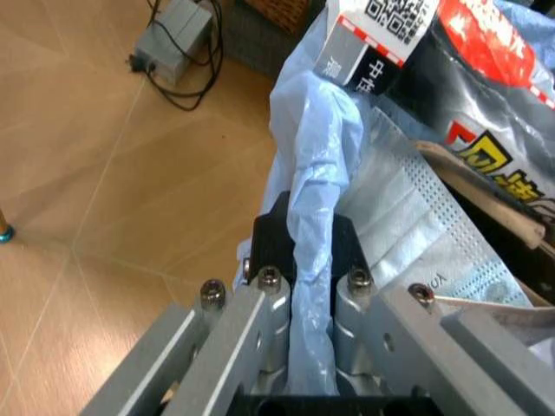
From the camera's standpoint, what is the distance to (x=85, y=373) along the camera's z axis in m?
0.527

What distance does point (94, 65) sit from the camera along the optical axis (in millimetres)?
778

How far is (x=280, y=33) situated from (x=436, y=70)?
2.937 feet

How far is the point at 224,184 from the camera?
0.759 meters

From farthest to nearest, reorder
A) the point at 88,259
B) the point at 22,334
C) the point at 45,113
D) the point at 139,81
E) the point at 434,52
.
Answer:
1. the point at 139,81
2. the point at 45,113
3. the point at 88,259
4. the point at 22,334
5. the point at 434,52

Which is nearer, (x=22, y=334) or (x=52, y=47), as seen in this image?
(x=22, y=334)

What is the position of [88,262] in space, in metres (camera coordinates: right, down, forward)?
(-0.400, 0.085, 0.596)

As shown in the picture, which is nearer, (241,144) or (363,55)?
(363,55)

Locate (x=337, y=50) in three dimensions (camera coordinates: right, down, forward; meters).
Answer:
(0.019, -0.037, 0.086)

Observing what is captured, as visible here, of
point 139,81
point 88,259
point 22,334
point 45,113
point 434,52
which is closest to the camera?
point 434,52

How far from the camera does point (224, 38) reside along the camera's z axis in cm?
91.6

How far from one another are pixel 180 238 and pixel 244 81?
0.462m

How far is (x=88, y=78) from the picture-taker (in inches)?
29.82

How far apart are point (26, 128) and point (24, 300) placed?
1.043ft

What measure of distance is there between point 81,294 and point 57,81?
1.468 ft

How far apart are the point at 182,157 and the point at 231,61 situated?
0.340 m

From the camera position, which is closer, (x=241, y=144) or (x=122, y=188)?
(x=122, y=188)

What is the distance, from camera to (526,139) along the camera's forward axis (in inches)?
3.38

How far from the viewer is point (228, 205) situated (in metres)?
0.739

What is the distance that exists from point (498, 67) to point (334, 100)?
0.045 m

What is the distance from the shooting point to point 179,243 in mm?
666

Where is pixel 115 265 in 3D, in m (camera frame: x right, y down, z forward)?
(-0.347, 0.092, 0.608)

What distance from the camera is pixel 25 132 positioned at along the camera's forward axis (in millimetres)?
656
